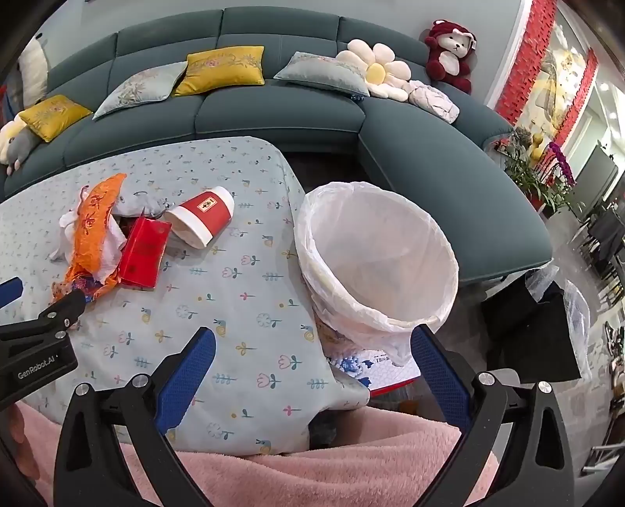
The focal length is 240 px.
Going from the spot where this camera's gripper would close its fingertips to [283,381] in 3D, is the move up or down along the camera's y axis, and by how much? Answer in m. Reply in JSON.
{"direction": "down", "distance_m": 0.083}

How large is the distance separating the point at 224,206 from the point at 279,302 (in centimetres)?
15.5

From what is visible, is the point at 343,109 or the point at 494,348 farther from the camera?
the point at 343,109

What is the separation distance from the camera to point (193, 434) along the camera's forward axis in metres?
0.17

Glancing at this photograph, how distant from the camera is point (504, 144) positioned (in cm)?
118.7

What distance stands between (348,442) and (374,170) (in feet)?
2.70

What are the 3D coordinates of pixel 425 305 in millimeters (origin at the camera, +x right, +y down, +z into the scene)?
(177, 68, 352)

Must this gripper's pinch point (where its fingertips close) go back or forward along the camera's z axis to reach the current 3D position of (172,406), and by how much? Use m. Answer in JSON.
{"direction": "back", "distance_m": 0.067}

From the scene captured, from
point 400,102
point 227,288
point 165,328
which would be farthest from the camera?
point 400,102

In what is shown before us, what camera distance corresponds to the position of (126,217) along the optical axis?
0.27m

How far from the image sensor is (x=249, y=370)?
22.2cm

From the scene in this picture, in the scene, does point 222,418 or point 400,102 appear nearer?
point 222,418

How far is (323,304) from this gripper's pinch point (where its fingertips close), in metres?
0.15

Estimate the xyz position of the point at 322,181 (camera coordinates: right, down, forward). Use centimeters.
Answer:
(4.1, -39.6, 114.6)

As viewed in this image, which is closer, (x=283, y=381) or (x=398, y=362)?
(x=283, y=381)

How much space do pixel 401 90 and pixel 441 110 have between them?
10.51 inches

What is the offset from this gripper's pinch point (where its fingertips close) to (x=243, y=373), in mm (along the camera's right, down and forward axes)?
(-72, 75, 90)

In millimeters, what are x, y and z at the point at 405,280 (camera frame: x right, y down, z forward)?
(177, 35, 445)

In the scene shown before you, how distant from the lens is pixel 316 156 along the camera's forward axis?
1.25m

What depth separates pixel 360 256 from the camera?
0.50 meters

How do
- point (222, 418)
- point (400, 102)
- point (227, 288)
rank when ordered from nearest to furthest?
point (222, 418) → point (227, 288) → point (400, 102)

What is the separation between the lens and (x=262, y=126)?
2.645 feet

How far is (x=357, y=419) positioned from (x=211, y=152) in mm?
554

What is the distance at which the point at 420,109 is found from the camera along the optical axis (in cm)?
109.0

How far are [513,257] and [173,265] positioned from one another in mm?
846

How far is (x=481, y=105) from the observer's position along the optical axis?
103.2cm

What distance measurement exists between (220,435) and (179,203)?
1.088 ft
